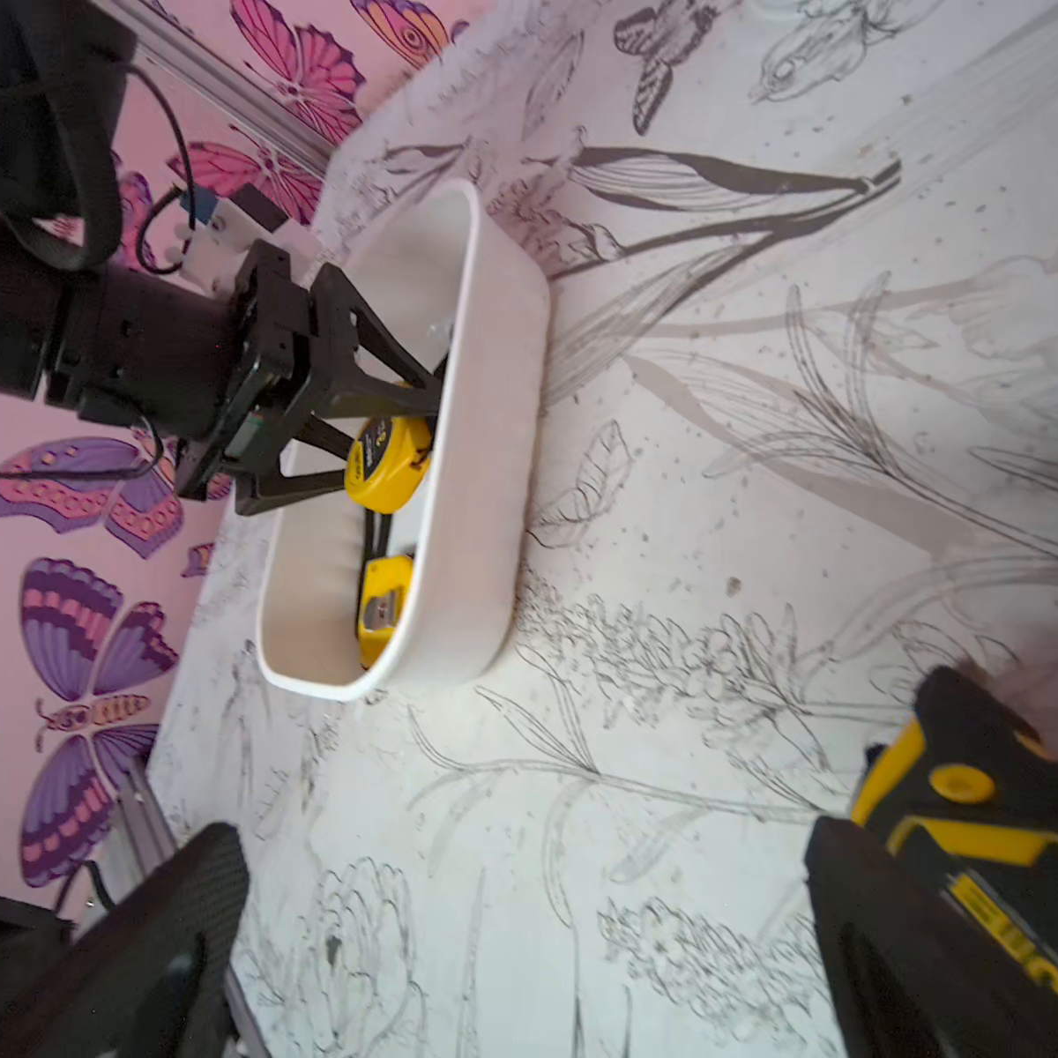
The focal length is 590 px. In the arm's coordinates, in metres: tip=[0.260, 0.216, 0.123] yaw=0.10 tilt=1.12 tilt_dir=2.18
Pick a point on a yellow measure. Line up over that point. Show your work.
Yellow measure: pixel (395, 443)
Where the gripper would land: (817, 844)
Gap right in the image ≈ -0.148 m
Gap up in the image ≈ 0.161 m
Image right, in the arm's axes = (cos(yaw), sin(yaw)) = (cos(0.10), sin(0.10)) = (0.995, 0.100)
Image up, in the arm's axes = (-sin(yaw), cos(yaw)) = (-0.100, 0.995)
Move = gap right × image right + gap up × image up = -0.148 × (0.995, 0.100) + 0.161 × (-0.100, 0.995) = (-0.163, 0.145) m
Target = tip + move = (0.260, 0.216) + (-0.163, 0.145) = (0.097, 0.361) m
Length of the move = √((-0.163)² + 0.145²) = 0.218 m
Already lined up (within 0.02 m)? 0.218 ≥ 0.02, so no
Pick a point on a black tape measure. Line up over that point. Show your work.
Black tape measure: pixel (1042, 905)
Where the gripper would land: (817, 844)
Gap right in the image ≈ 0.053 m
Gap up in the image ≈ -0.007 m
Image right, in the arm's axes = (cos(yaw), sin(yaw)) = (cos(0.10), sin(0.10)) = (0.995, 0.100)
Image up, in the arm's axes = (-sin(yaw), cos(yaw)) = (-0.100, 0.995)
Move = gap right × image right + gap up × image up = 0.053 × (0.995, 0.100) + (-0.007) × (-0.100, 0.995) = (0.053, -0.002) m
Target = tip + move = (0.260, 0.216) + (0.053, -0.002) = (0.313, 0.214) m
Length of the move = √(0.053² + (-0.002)²) = 0.053 m
Already lined up (within 0.02 m)? 0.053 ≥ 0.02, so no
